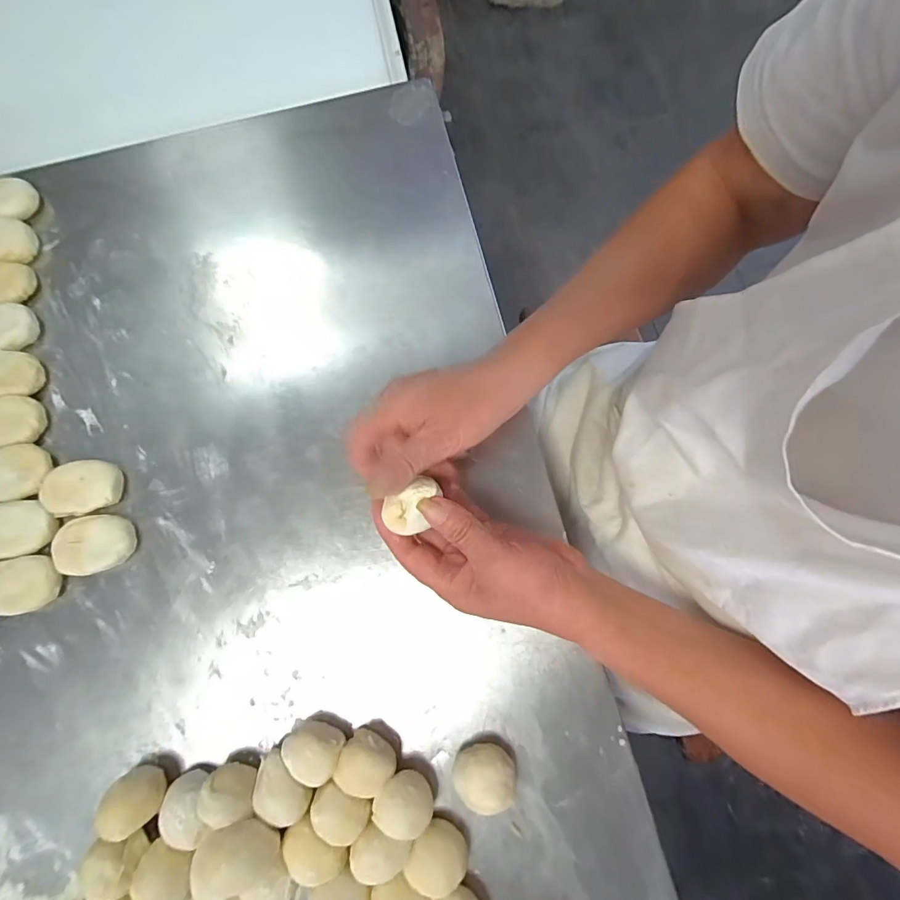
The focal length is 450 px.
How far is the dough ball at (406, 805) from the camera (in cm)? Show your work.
Edges: (402, 769), (402, 841)
Actual size: about 5.3 cm
Size in the image = 841 - 769 = 72 px
Depth = focal length * actual size / size in the image = 450 * 5.3 / 72 = 33.1 cm
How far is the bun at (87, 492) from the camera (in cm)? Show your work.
Edges: (37, 495), (125, 480)
Actual size: about 7.6 cm
Size in the image = sqrt((125 - 37)^2 + (495 - 480)^2) = 89 px
Depth = focal length * actual size / size in the image = 450 * 7.6 / 89 = 38.4 cm
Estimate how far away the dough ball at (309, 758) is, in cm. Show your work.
Edges: (325, 721), (297, 782)
Actual size: about 5.1 cm
Size in the image = sqrt((325 - 297)^2 + (782 - 721)^2) = 67 px
Depth = focal length * actual size / size in the image = 450 * 5.1 / 67 = 34.3 cm
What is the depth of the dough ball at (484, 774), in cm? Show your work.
Edges: (484, 741), (484, 816)
Actual size: about 5.6 cm
Size in the image = 816 - 741 = 75 px
Depth = focal length * actual size / size in the image = 450 * 5.6 / 75 = 33.6 cm
